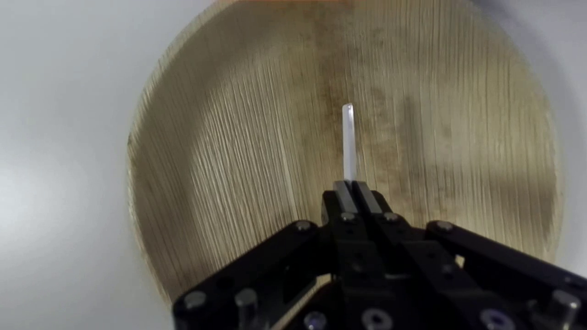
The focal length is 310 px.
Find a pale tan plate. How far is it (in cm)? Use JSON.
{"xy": [235, 140], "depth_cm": 20.8}
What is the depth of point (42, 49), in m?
0.219
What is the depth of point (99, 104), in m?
0.218
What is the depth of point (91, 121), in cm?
21.9
